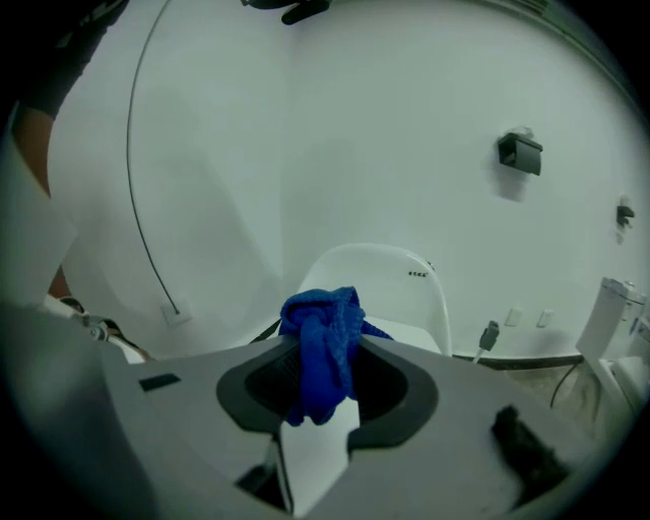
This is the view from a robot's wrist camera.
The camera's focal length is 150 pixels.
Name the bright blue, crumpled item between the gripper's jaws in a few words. A blue cloth
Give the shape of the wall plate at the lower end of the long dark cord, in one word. Square
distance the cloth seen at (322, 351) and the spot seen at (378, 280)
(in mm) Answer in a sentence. The direct distance between the cloth seen at (322, 351) and the spot seen at (378, 280) works out to 356 millimetres.
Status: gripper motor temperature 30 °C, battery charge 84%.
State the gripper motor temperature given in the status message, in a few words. 30 °C
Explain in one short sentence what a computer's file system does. It organizes how files are stored and found on a storage device.
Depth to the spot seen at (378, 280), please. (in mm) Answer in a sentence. The scene depth at the spot seen at (378, 280) is 403 millimetres.
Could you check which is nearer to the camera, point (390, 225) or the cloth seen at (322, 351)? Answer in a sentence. In this photo, of point (390, 225) and the cloth seen at (322, 351), the one closer to the camera is the cloth seen at (322, 351).
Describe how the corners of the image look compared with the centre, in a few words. Much darker, almost black
